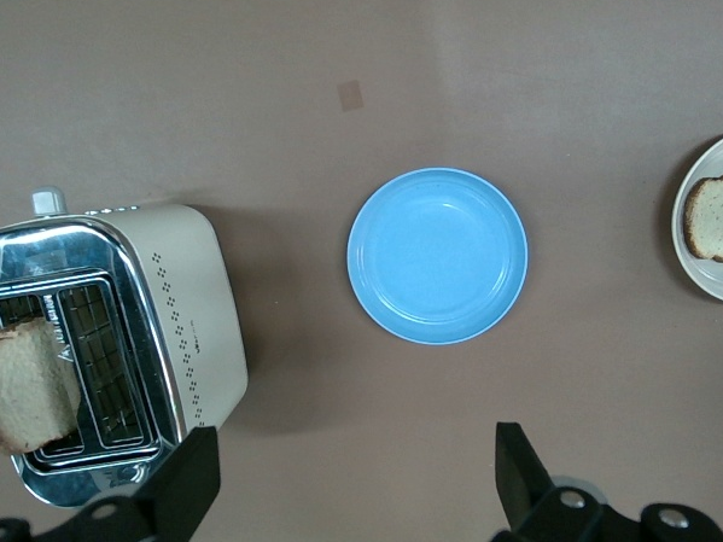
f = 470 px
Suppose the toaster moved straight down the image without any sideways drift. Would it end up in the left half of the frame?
yes
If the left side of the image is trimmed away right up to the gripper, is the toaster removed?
yes
